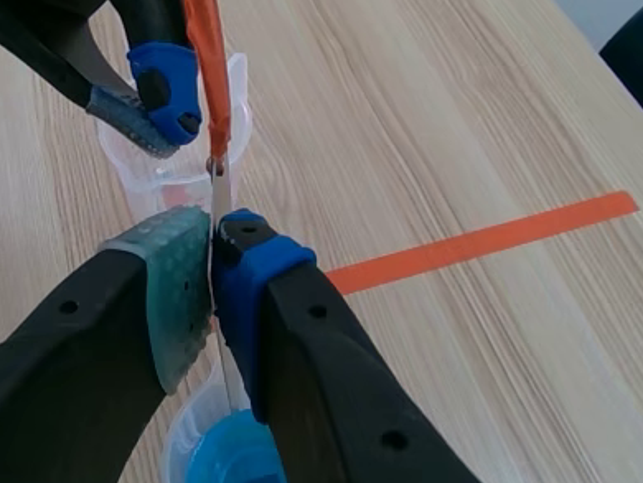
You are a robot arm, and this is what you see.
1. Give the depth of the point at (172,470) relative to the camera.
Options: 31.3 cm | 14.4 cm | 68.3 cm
31.3 cm
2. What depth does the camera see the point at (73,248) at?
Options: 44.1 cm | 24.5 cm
44.1 cm
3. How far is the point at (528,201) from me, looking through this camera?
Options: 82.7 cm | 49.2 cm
49.2 cm
